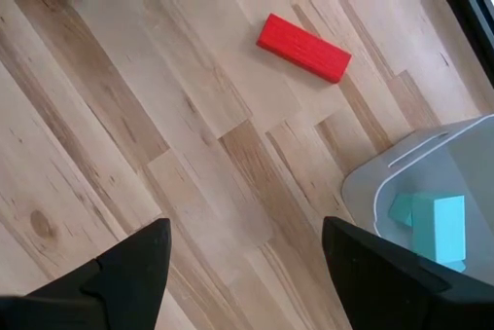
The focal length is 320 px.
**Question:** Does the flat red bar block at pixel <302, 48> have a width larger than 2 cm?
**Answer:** yep

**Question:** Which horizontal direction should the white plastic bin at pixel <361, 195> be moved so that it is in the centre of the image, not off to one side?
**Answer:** left

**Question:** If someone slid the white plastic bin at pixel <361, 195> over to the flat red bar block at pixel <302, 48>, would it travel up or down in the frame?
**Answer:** up

